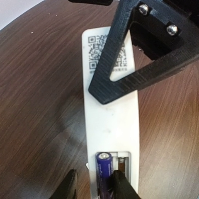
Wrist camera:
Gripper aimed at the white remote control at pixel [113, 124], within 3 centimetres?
No

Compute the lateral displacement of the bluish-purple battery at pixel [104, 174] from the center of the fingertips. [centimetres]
0.6 to the right

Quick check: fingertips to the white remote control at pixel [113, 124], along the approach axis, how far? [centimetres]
1.1

